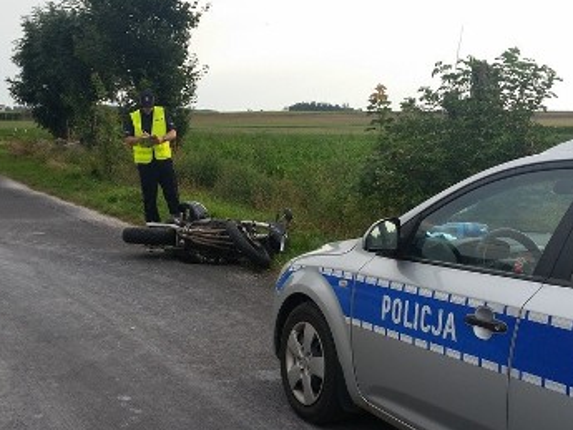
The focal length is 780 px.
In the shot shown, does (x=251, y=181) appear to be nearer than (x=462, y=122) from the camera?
No

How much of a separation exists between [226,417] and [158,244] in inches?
189

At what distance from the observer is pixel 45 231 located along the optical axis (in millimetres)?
11449

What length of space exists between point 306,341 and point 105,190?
40.6 ft

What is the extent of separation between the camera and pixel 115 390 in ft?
15.7

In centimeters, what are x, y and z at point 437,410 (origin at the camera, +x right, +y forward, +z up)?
(65, 332, -84)

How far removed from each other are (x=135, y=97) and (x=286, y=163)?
4.25 metres

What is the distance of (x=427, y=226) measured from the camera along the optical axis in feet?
11.9

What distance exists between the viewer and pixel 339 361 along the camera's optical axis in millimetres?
4024

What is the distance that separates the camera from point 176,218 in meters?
9.34

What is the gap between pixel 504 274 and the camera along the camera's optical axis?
10.1ft

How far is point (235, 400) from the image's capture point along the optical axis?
4.65 metres

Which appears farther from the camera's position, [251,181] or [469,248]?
[251,181]

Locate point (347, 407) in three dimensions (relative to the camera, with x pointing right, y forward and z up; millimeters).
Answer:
(326, 4123, -1023)

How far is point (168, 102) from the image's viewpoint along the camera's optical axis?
22.3 m

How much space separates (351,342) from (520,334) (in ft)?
4.00

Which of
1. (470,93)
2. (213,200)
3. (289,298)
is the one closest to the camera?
(289,298)

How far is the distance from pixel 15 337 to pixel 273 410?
7.96 ft

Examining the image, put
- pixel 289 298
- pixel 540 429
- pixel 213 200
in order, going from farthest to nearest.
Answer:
1. pixel 213 200
2. pixel 289 298
3. pixel 540 429

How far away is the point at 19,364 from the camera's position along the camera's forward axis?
17.4 feet

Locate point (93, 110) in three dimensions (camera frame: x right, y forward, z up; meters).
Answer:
(-4.74, 19.64, 2.57)

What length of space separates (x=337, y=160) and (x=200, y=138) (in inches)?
581

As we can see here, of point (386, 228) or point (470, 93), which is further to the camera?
point (470, 93)
